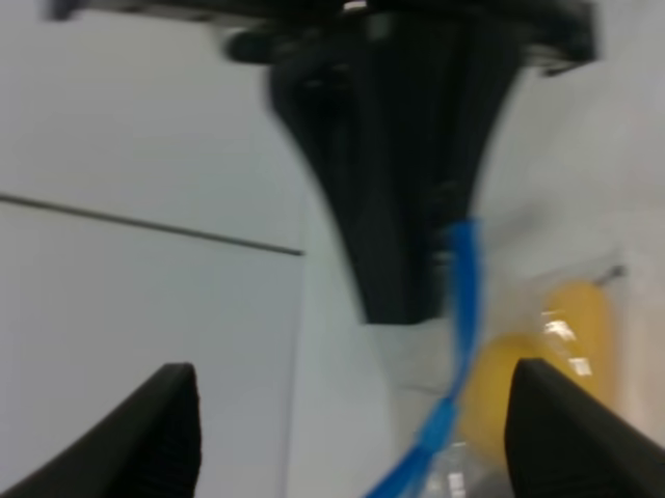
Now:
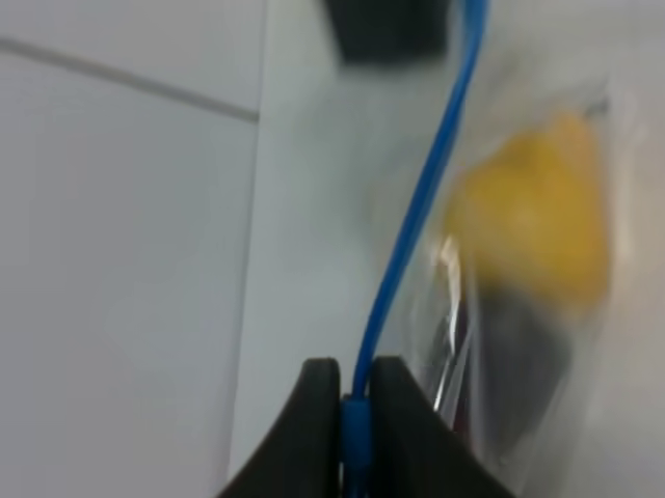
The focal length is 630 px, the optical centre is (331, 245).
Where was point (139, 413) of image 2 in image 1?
out of view
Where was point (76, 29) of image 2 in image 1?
[139, 205]
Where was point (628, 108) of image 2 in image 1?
[622, 294]
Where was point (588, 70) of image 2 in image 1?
[585, 256]
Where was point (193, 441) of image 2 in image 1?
out of view
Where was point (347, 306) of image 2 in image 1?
[389, 460]
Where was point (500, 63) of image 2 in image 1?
[508, 242]
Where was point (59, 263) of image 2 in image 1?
hidden
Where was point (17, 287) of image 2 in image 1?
hidden
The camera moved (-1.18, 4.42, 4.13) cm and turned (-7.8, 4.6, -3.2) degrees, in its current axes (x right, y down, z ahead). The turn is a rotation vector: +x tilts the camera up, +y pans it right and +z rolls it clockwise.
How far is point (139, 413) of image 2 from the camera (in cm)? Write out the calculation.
Same point in image 1: out of view, so can't triangulate
Depth ≈ 42.8 cm
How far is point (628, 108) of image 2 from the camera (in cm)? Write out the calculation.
Same point in image 1: (622, 294)
Lens distortion: small
With the camera's turn undone = (622, 294) rotated by (7.8, -4.6, 3.2) degrees = (561, 222)
Shift in y = 222 − 108 = 114 px
Pixels from centre = 222 − 245 = -23 px
Depth = (focal length × move down − pixels from centre × move ahead) / shift = (630 × 4.42 − (-23) × 4.13) / 114 = (2784.6 − (-94.99)) / 114 = 2879.59 / 114 = 25.3 cm
